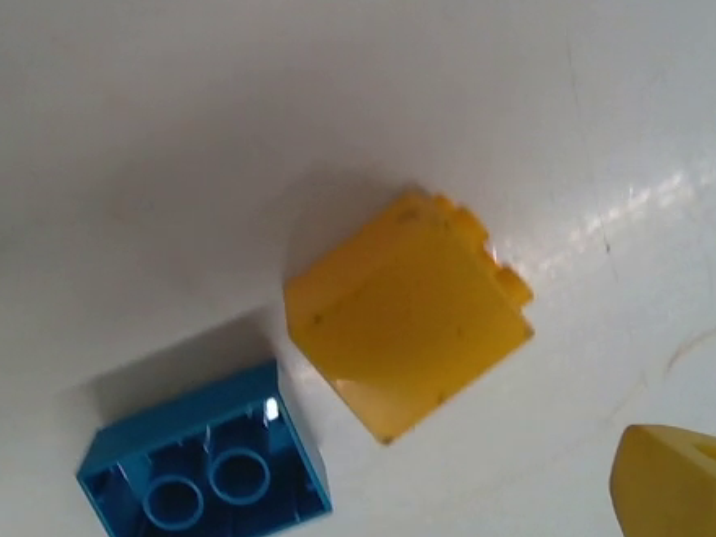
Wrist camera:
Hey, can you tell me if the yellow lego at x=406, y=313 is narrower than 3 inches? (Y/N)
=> Y
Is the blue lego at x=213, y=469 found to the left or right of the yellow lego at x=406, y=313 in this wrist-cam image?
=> Left
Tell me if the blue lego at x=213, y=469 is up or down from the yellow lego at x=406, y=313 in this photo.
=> Down
